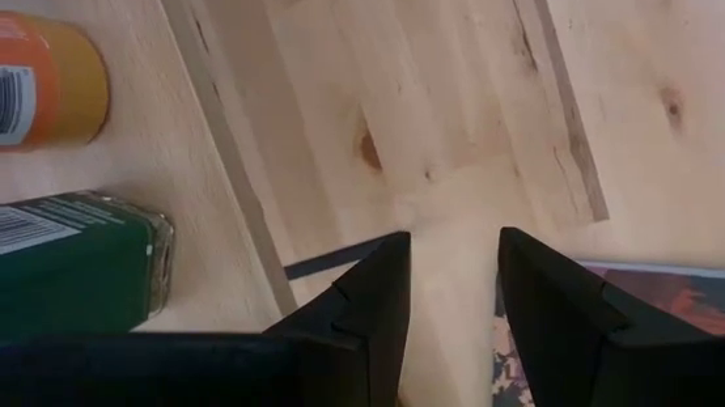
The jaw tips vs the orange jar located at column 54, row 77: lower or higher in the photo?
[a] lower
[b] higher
[a] lower
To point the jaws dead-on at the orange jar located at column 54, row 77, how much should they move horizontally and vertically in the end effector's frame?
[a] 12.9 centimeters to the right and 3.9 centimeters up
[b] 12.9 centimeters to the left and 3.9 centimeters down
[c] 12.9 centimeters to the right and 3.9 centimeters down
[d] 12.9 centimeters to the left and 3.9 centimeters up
[d] 12.9 centimeters to the left and 3.9 centimeters up
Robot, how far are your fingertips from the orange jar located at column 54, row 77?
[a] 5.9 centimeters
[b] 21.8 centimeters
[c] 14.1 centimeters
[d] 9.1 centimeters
[c] 14.1 centimeters
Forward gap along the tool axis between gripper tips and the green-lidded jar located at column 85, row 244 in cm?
1.5 centimeters.
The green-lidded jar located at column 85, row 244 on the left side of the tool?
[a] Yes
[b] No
[a] Yes
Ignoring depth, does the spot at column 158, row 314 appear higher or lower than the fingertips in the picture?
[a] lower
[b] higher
[a] lower
